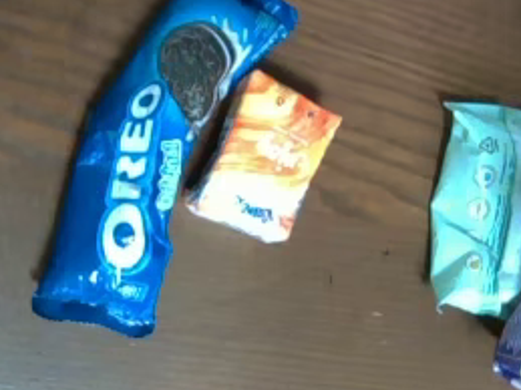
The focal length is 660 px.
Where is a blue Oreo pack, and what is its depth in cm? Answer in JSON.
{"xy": [222, 27], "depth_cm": 30.2}
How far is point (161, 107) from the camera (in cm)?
29.2
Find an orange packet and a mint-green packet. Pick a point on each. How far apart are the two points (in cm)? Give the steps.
Orange packet: pixel (278, 129), depth ~ 31.4 cm
Mint-green packet: pixel (503, 143), depth ~ 35.5 cm
Gap across the image ~ 13.0 cm
Depth gap = 35.5 - 31.4 = 4.1 cm
Straight-line distance = sqrt(gap across the image**2 + depth gap**2) = sqrt(13.0**2 + 4.1**2) = 13.6 cm
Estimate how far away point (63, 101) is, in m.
0.32
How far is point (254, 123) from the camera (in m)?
0.31
